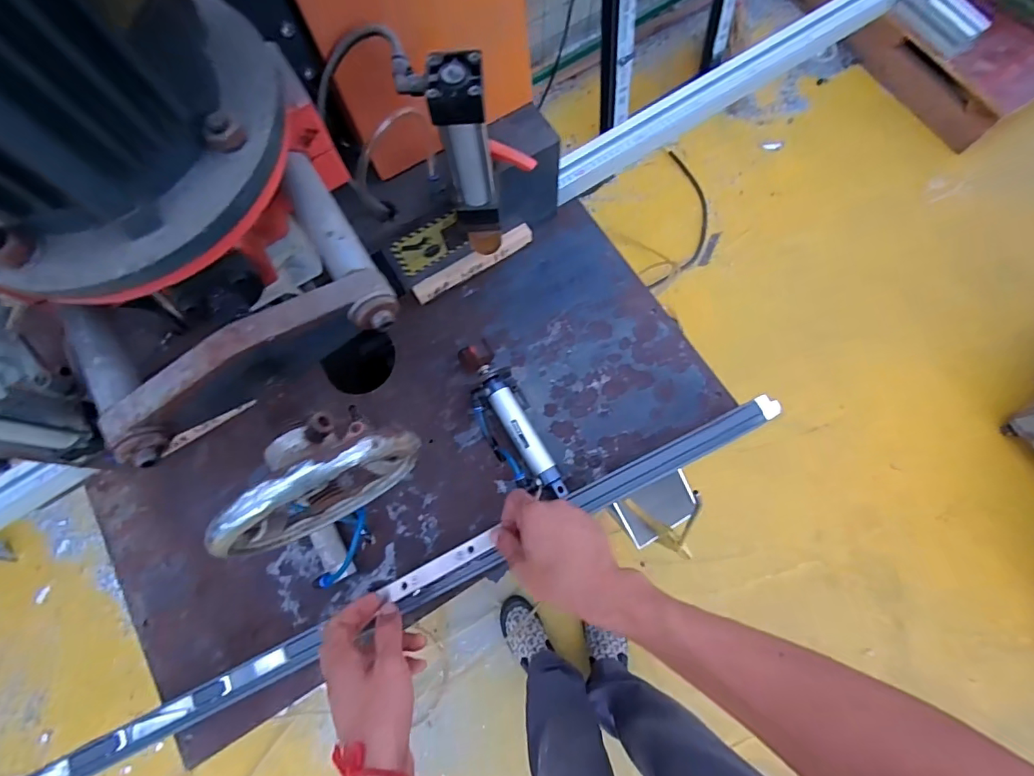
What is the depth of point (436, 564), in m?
0.52
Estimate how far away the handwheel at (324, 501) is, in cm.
26.6
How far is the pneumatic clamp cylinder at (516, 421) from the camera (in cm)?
61.0
